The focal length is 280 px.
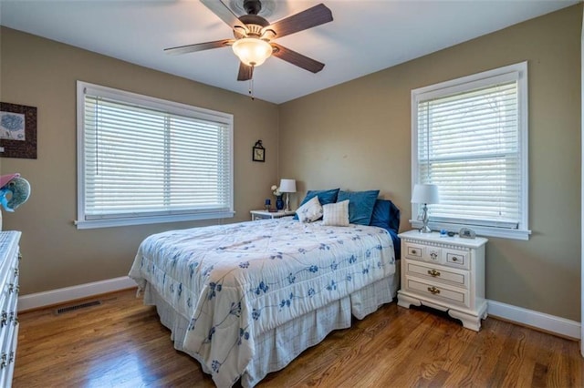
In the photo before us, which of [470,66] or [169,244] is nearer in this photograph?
[169,244]

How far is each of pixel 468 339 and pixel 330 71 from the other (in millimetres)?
3008

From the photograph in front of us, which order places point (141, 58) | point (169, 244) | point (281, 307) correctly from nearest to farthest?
point (281, 307)
point (169, 244)
point (141, 58)

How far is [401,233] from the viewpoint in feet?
9.37

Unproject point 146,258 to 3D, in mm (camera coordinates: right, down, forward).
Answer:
(-1239, 548, 2381)

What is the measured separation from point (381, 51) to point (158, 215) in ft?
10.3

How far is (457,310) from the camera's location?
7.73 ft

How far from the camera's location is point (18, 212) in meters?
2.56

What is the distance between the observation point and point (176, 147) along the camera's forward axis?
11.8 ft

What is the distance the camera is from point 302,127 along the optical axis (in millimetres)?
4344

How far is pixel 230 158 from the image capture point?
4.09 metres

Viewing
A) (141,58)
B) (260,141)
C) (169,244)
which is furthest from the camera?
(260,141)

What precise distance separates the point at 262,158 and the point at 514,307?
11.6 ft

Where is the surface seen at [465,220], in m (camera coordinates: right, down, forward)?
(1.67, 0.26, 2.69)

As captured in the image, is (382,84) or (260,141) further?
(260,141)

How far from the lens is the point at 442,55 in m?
2.85

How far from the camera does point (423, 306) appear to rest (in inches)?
105

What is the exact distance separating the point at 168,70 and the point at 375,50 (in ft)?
7.87

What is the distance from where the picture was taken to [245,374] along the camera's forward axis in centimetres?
158

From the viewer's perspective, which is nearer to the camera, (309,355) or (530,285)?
(309,355)

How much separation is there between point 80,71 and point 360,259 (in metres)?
3.32

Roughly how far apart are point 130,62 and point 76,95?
2.25 feet

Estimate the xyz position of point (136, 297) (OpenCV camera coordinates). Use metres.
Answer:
(-1.64, 1.09, 2.94)
